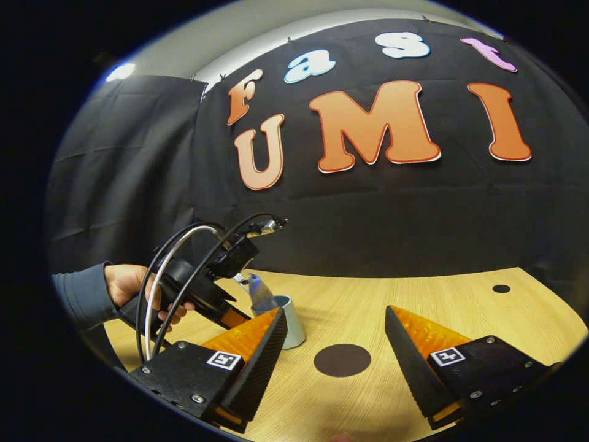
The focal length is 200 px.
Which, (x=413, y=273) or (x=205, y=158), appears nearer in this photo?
(x=413, y=273)

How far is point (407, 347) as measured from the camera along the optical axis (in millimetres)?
75

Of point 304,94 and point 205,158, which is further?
point 205,158

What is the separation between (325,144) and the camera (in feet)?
1.875

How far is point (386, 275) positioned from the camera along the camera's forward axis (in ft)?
1.810

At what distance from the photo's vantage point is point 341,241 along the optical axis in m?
0.620

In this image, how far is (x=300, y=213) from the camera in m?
0.692

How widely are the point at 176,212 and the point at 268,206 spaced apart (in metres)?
0.572

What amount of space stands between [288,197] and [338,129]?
0.317 m

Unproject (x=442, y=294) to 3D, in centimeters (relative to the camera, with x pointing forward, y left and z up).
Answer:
(34.3, -34.7, -20.6)

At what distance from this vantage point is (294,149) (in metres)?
0.649

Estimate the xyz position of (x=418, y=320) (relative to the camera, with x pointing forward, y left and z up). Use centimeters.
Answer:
(9.5, -7.9, -7.6)

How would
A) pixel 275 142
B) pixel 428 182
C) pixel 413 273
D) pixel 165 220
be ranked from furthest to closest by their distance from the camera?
pixel 165 220
pixel 275 142
pixel 413 273
pixel 428 182

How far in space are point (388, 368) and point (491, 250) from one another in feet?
1.529

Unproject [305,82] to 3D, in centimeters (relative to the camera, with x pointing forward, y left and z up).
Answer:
(56.5, -0.6, 59.1)

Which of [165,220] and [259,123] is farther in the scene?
[165,220]

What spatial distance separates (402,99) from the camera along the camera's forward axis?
0.390 metres

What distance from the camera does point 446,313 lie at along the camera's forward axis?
0.266 meters

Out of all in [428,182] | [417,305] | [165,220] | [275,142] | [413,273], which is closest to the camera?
[417,305]

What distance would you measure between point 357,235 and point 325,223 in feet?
0.383

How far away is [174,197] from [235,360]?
1.088 metres

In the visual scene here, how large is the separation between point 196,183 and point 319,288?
2.861ft

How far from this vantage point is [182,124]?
0.895m
